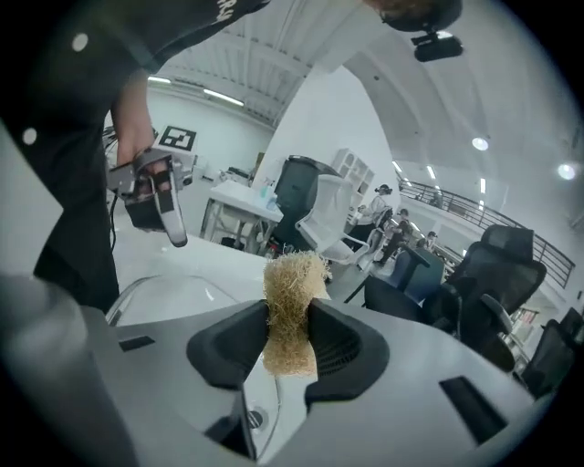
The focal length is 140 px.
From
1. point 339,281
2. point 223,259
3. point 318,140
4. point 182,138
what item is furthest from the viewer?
point 318,140

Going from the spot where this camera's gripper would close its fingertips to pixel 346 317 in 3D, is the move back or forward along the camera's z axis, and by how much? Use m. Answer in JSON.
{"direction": "back", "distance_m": 0.040}

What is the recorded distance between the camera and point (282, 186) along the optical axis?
1.516m

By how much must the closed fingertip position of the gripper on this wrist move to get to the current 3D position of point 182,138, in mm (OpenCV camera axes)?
(-164, -199, 57)

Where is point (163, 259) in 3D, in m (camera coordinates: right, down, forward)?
(-0.265, 0.063, 0.227)

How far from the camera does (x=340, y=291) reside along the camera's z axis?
1313 millimetres

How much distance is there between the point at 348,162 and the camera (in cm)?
243.1

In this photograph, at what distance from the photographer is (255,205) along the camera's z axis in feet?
2.701

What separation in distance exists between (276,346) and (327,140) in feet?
9.533

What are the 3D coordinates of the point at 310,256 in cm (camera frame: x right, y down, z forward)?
(1.5, 2.0, 10.1)

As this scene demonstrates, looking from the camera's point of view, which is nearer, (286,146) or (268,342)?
(268,342)

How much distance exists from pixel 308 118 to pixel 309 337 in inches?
77.41

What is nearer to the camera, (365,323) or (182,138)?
(365,323)

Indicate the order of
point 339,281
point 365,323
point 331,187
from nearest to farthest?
point 365,323 < point 331,187 < point 339,281

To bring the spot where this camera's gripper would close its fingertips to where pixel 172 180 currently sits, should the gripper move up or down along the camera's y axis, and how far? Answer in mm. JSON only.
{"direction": "up", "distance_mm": 124}

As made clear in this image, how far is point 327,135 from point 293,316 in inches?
114.12

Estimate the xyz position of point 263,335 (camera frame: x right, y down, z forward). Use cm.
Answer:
(-2.0, 8.0, 8.8)

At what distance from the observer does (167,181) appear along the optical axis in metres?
0.151

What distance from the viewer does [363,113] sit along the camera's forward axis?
2.207 m

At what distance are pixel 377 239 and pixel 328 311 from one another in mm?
2430

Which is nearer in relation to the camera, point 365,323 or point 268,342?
point 365,323

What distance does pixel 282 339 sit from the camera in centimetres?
9.3

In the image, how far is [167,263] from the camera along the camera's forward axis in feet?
0.742

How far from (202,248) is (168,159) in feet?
0.720

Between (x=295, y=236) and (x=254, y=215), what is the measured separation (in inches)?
26.60

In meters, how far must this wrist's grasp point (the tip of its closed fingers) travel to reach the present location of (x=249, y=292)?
0.224

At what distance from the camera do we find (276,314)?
9.3 cm
